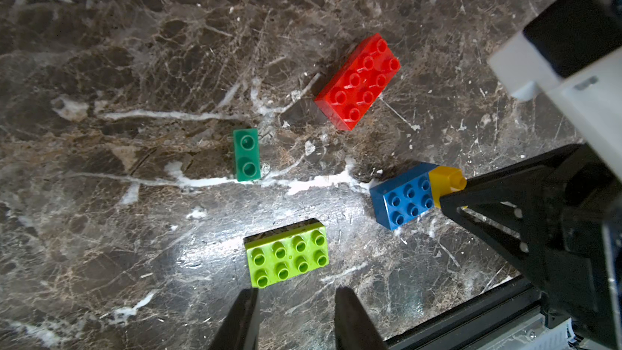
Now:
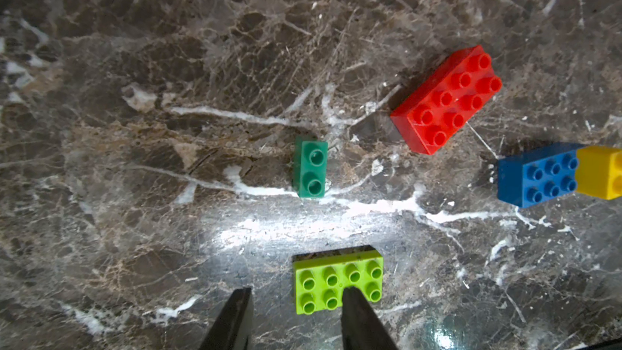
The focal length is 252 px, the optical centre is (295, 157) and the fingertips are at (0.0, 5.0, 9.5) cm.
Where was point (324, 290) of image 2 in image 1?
[275, 264]
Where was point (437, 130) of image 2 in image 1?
[351, 108]
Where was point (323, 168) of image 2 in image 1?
[255, 151]
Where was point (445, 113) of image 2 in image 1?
[356, 93]
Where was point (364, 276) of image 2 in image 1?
[310, 245]
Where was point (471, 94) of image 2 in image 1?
[375, 74]
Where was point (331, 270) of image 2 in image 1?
[279, 245]
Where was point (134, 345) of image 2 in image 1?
out of view
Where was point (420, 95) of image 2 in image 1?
[335, 80]
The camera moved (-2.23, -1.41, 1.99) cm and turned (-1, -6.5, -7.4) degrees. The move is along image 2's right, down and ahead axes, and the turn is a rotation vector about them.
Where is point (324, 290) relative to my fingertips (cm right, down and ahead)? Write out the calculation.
Match in image 1: (275, 264)
Lens distortion: small
With the camera's turn undone = (275, 264) rotated by (1, 6.5, 7.4) degrees = (290, 257)
Disparity in x = 290 - 324 = -34 px
Pixels from centre = 290 - 295 = -5 px
Depth = (focal length × move right - pixels from centre × move ahead) / disparity = (252 × (-2.23) - (-5) × 1.99) / (-34) = (-561.96 - (-9.95)) / (-34) = -552.01 / (-34) = 16.2 cm
Right of the camera ≈ 1.8 cm
Down from the camera ≈ 8.0 cm
From the fingertips = (right, down, depth) - fingertips = (1.8, 8.0, 16.2) - (0.0, 5.0, 9.5) = (1.8, 3.0, 6.7) cm
Between the fingers? no
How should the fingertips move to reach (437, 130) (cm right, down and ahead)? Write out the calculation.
Match in image 1: (351, 108)
Lens distortion: small
With the camera's turn undone = (351, 108) rotated by (1, 6.5, 7.4) degrees = (389, 111)
Disparity in x = 389 - 437 = -48 px
Pixels from centre = 389 - 295 = 94 px
Depth = (focal length × move right - pixels from centre × move ahead) / disparity = (252 × (-2.23) - 94 × 1.99) / (-48) = (-561.96 - 187.06) / (-48) = -749.02 / (-48) = 15.6 cm
Right of the camera = (x - centre x) × depth / focal length = (437 - 295) × 15.6 / 252 = 8.8 cm
Down from the camera = (y - centre y) × depth / focal length = (130 - 157) × 15.6 / 252 = -1.7 cm
From the fingertips = (right, down, depth) - fingertips = (8.8, -1.7, 15.6) - (0.0, 5.0, 9.5) = (8.8, -6.7, 6.1) cm
Between the fingers? no
